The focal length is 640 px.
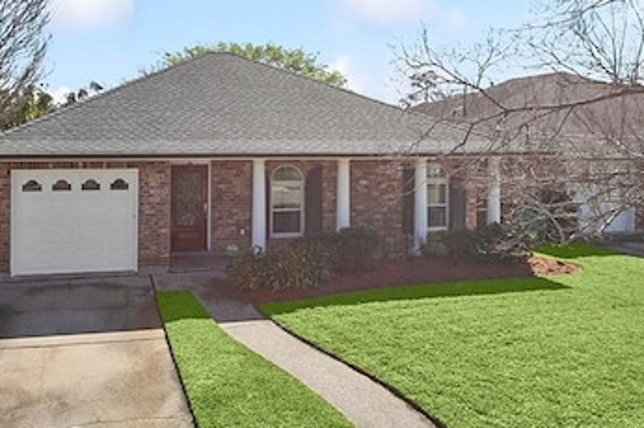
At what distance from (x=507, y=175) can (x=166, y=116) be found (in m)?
9.32

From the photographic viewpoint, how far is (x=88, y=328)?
921cm

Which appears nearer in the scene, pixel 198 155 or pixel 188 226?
pixel 198 155

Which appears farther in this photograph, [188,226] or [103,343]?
[188,226]

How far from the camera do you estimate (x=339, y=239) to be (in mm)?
13932

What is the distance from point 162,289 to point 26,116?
23.6 m

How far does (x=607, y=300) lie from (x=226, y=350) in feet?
24.0

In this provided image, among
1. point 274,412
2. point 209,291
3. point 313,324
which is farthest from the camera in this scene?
point 209,291

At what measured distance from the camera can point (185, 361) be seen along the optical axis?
25.2 ft

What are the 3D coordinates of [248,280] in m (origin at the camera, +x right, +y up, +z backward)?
(-1.43, -1.27, -12.13)

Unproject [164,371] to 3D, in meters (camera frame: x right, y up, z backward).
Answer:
(-1.91, -1.91, -7.49)

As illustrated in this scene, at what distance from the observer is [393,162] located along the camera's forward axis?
16158mm

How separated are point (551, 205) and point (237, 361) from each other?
3948mm

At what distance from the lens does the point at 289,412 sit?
6266 mm

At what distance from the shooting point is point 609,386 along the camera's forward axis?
7603 millimetres

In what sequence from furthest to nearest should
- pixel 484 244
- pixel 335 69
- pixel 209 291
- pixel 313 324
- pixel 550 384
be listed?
1. pixel 335 69
2. pixel 484 244
3. pixel 209 291
4. pixel 313 324
5. pixel 550 384

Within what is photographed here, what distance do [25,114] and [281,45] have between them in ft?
70.3

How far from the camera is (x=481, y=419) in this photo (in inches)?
252

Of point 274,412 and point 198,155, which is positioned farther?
point 198,155

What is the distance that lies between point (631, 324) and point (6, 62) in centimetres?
2298

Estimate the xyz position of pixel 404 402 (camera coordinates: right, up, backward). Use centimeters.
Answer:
(83, -197, -680)

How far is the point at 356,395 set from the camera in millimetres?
6976

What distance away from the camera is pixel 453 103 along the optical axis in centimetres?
853
